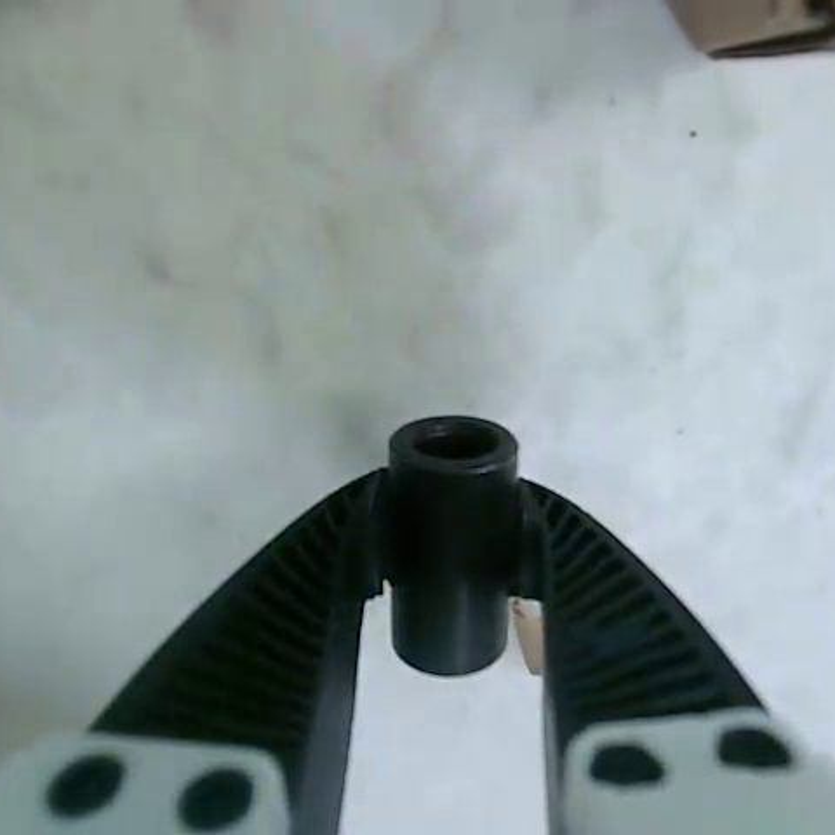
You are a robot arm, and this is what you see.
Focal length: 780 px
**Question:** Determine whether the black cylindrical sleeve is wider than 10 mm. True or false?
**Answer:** true

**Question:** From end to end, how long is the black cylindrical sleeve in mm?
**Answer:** about 42 mm

